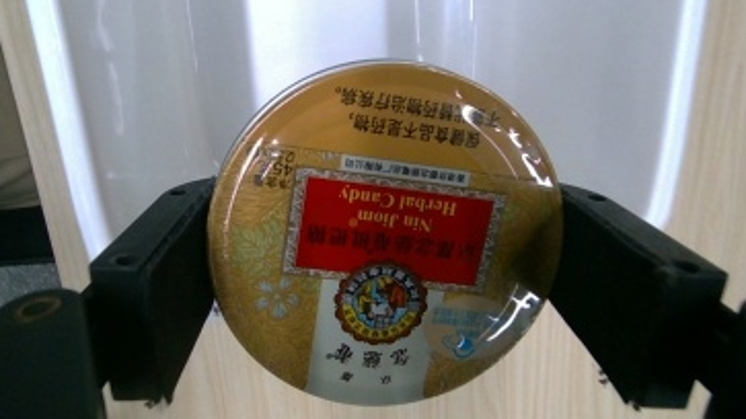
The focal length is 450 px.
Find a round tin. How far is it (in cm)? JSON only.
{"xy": [385, 218], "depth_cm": 8.3}
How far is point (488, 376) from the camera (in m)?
0.315
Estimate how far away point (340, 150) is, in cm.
8.1
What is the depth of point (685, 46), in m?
0.270
